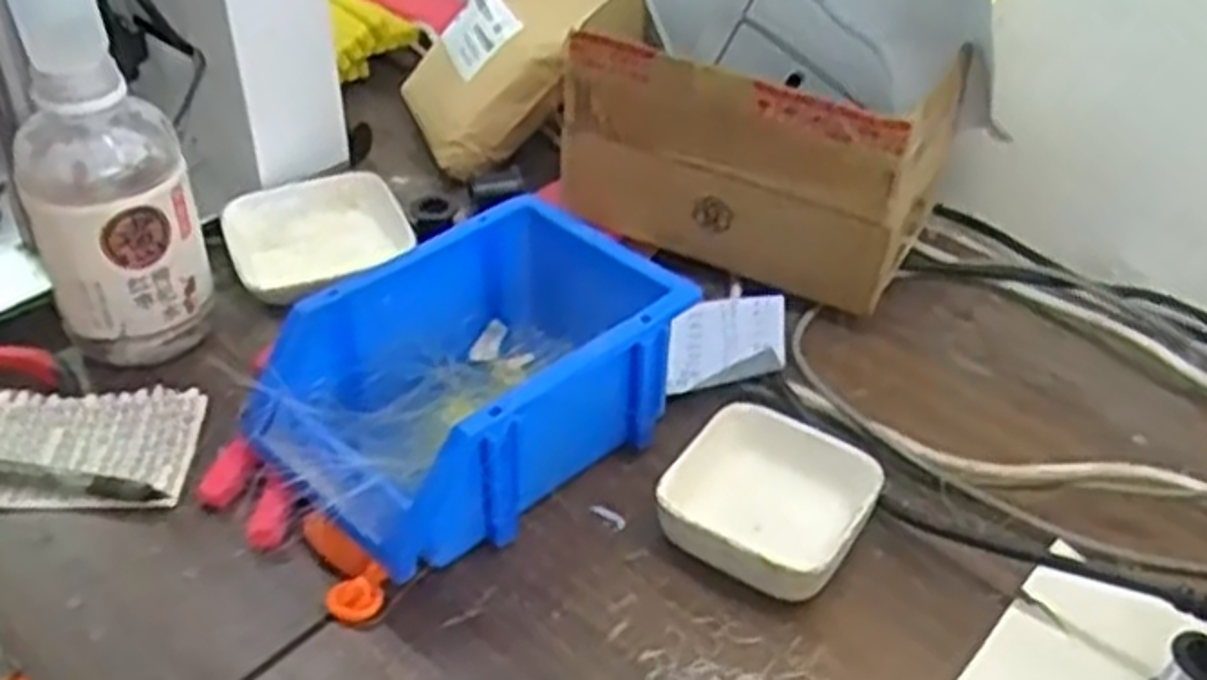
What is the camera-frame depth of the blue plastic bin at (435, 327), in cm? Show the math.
Edge pixels: (312, 502), (654, 262)
Physical size across the view ~ 19.6 cm
Size in pixels = sqrt((654 - 312)**2 + (502 - 262)**2) = 418 px
Focal length ~ 1170 px
Depth = focal length * physical size / size in pixels = 1170 * 19.6 / 418 = 54.9 cm
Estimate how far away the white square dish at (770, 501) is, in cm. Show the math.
Edge pixels: (672, 462), (850, 551)
Physical size across the view ~ 8.8 cm
Size in pixels = sqrt((850 - 672)**2 + (551 - 462)**2) = 199 px
Depth = focal length * physical size / size in pixels = 1170 * 8.8 / 199 = 51.7 cm
